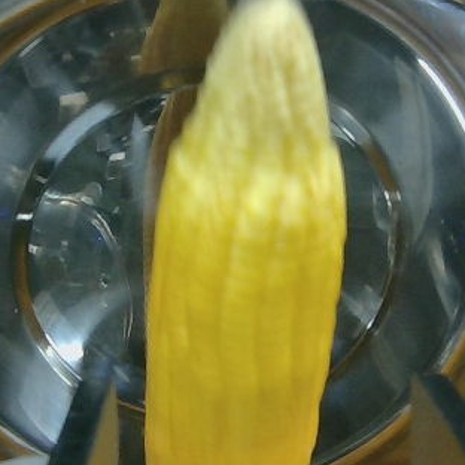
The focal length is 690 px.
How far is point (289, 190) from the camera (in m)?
0.163
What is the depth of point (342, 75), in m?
0.209
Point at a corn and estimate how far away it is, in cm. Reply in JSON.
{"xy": [251, 218], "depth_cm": 16.1}
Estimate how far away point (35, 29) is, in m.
0.151
